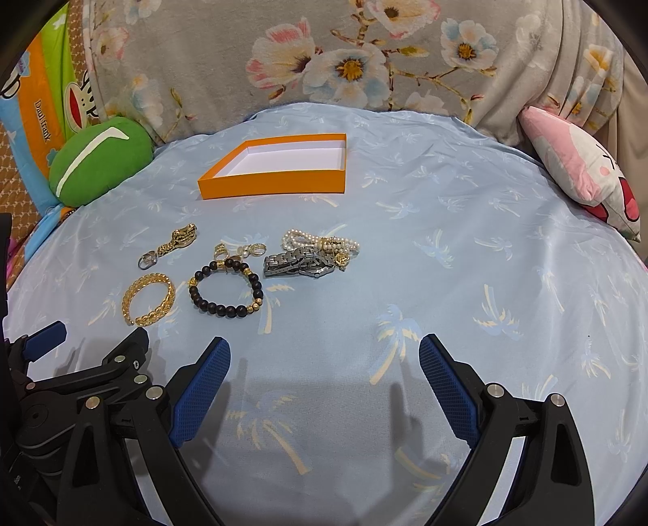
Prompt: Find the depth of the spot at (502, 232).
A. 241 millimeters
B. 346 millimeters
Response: A. 241 millimeters

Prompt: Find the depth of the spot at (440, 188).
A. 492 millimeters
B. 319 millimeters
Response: B. 319 millimeters

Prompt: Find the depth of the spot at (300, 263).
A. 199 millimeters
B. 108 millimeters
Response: A. 199 millimeters

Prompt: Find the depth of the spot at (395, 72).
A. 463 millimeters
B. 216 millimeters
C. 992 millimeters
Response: A. 463 millimeters

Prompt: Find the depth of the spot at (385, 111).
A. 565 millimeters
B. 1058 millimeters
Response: A. 565 millimeters

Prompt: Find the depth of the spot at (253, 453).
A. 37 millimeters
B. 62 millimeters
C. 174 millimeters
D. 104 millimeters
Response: D. 104 millimeters

